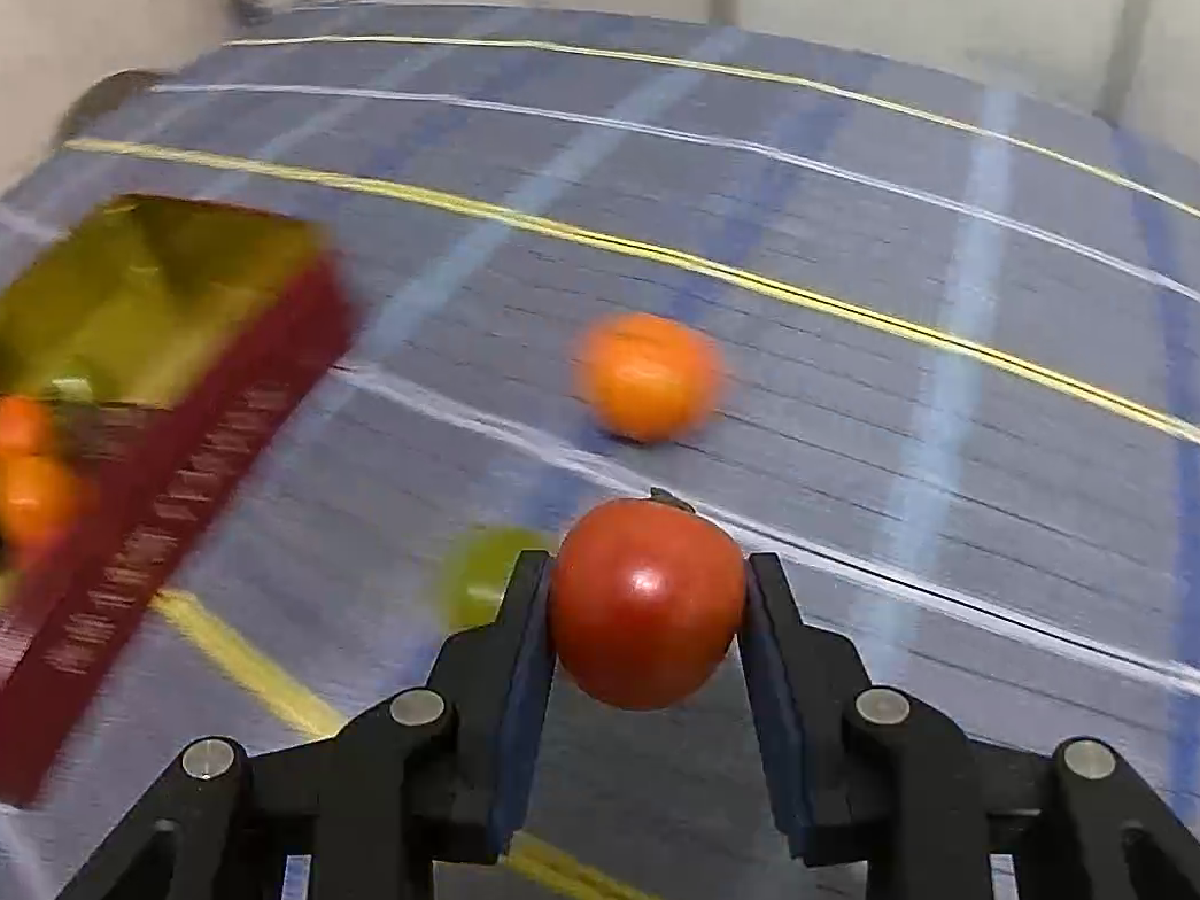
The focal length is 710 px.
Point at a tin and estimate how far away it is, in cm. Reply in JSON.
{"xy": [193, 419], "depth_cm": 19.0}
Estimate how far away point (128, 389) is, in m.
0.249
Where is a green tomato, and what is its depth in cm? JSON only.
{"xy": [486, 574], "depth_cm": 16.1}
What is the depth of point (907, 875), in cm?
4.9
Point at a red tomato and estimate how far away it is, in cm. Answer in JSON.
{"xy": [649, 599], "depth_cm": 9.8}
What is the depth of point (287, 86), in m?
0.483
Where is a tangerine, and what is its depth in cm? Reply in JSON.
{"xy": [649, 375], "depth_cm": 20.9}
